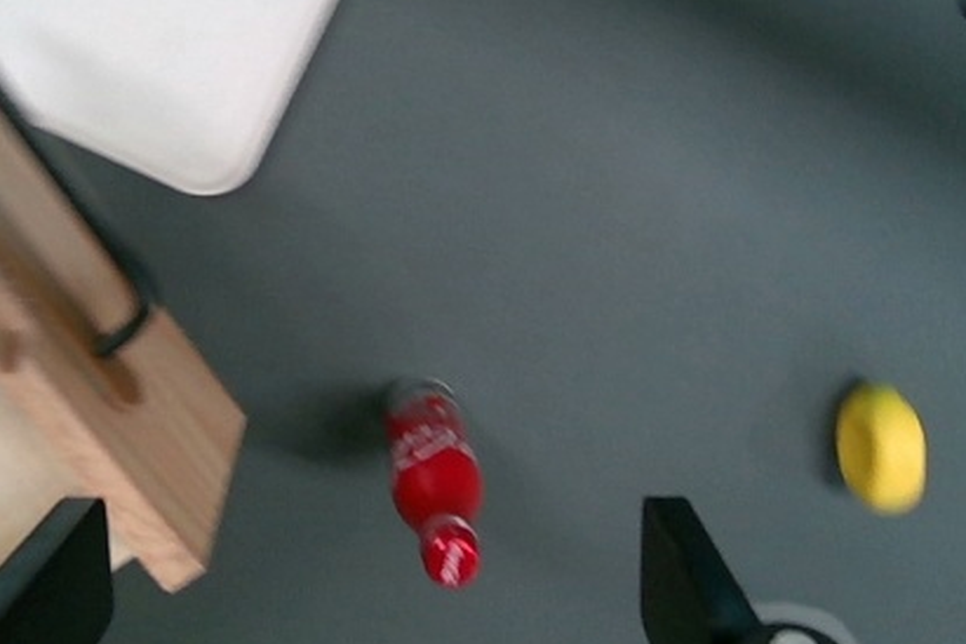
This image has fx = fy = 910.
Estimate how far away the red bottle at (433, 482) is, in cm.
51.1
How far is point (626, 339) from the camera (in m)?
0.633
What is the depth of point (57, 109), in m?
0.569
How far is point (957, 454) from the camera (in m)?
0.674
